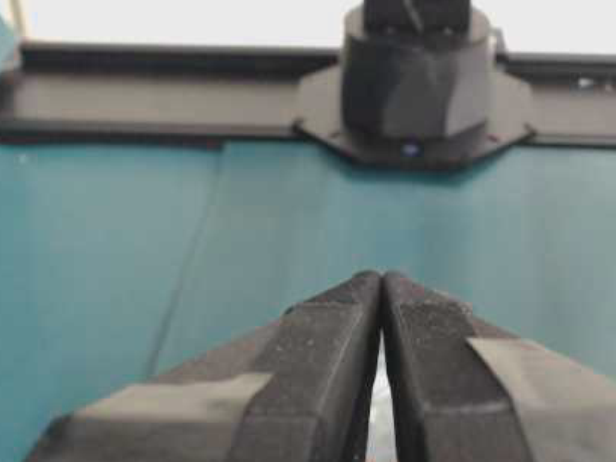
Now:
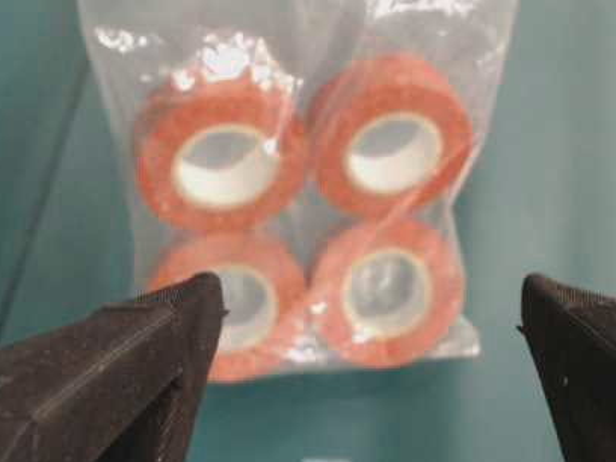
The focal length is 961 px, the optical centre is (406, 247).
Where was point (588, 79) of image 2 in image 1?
[558, 350]
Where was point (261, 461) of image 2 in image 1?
out of view
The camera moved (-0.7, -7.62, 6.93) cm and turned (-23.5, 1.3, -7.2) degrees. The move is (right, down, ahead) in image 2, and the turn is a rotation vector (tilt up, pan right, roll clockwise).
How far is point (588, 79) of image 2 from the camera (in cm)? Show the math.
Same point in image 1: (558, 350)
Lens distortion: small
Corrected for the turn = (558, 350) rotated by (23.5, -1.3, 7.2) degrees = (552, -34)
Disparity in y = -34 - 79 = -113 px
Pixels from centre = -34 - 247 = -281 px
Depth = (focal length × move down - pixels from centre × move ahead) / disparity = (961 × (-7.62) - (-281) × 6.93) / (-113) = (-7322.82 - (-1947.33)) / (-113) = -5375.49 / (-113) = 47.6 cm
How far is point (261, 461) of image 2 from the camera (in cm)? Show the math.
Same point in image 1: out of view, so can't triangulate
Depth ≈ 34.3 cm
